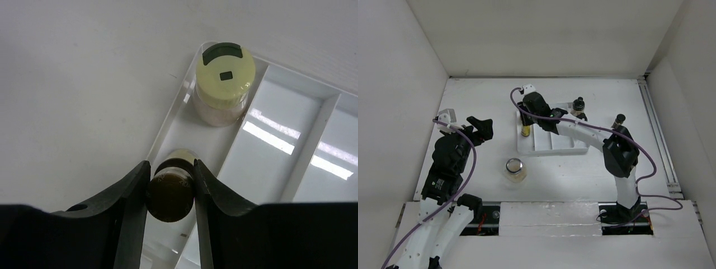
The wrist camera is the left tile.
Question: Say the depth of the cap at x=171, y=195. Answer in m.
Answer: 0.124

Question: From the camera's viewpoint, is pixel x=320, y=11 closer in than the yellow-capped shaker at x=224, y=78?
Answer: no

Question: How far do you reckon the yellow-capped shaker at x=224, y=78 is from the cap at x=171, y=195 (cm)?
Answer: 10.0

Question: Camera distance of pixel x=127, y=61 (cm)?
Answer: 29.7

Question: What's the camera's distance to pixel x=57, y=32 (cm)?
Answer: 31.3

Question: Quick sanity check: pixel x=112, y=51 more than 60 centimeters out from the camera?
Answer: no

